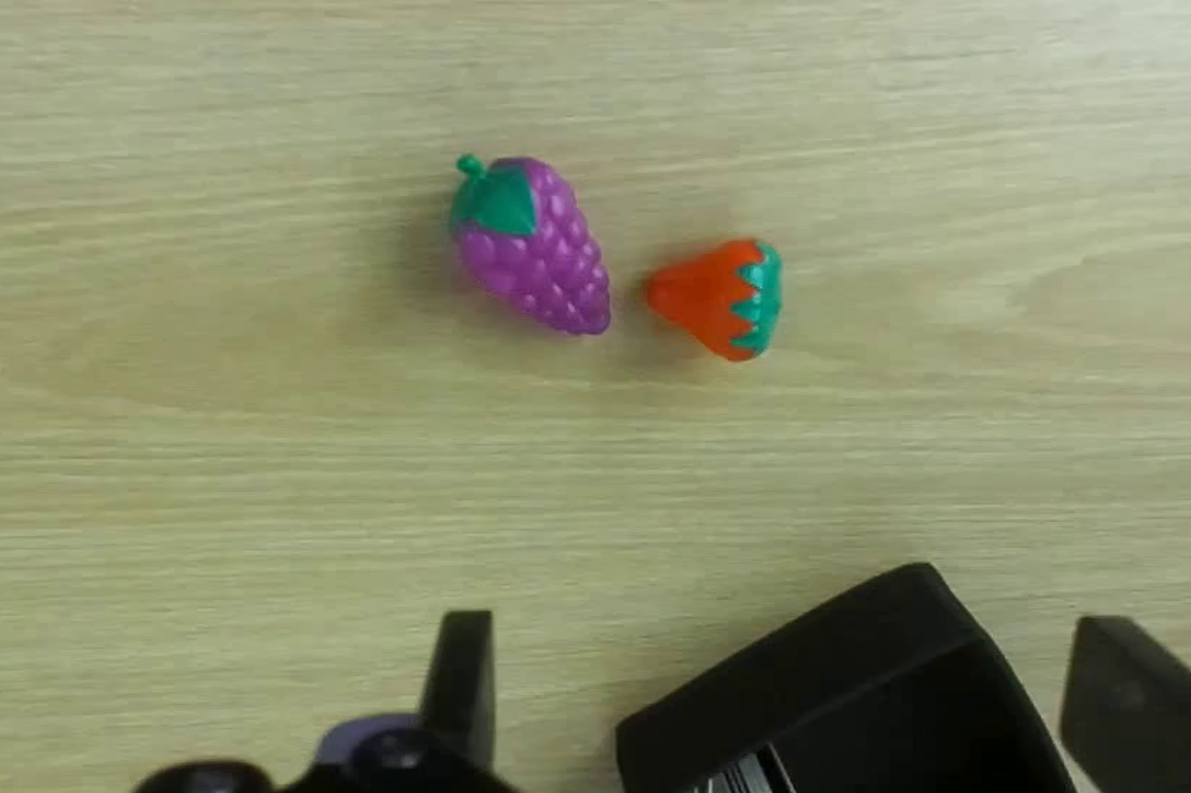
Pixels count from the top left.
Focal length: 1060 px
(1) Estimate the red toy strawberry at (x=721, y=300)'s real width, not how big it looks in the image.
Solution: It measures about 5.3 centimetres.
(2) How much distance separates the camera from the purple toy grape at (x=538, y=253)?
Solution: Estimated at 36.8 centimetres.
